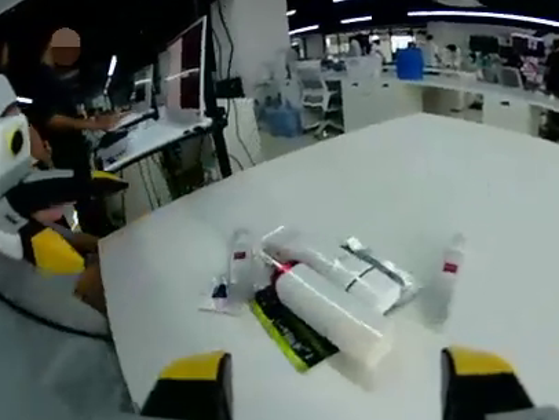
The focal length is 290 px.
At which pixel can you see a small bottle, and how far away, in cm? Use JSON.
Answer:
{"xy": [450, 274], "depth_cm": 24.0}

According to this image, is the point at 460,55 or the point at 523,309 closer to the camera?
the point at 523,309

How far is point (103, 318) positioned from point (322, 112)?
11.239ft

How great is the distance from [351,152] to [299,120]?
316.3 cm

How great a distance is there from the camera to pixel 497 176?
45.4 centimetres

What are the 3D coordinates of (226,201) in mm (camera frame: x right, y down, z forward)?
(-102, -16, 550)

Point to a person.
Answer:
(64, 90)

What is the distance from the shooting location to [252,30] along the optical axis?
414.7 cm

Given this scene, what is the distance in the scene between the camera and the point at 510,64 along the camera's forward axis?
302.9cm

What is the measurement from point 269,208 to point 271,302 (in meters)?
0.22

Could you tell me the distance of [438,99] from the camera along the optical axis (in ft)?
8.75

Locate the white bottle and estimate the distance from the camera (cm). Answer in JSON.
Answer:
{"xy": [333, 316], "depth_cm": 22.8}

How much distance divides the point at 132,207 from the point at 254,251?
178.5 cm

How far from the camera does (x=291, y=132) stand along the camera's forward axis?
3758mm

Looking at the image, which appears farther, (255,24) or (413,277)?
(255,24)

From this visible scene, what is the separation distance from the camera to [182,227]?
490 millimetres

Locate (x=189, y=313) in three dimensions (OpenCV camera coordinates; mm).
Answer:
(-108, 115, 307)

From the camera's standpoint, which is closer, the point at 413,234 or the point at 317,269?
the point at 317,269

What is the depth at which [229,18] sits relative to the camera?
410.7cm

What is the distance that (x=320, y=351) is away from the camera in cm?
23.1
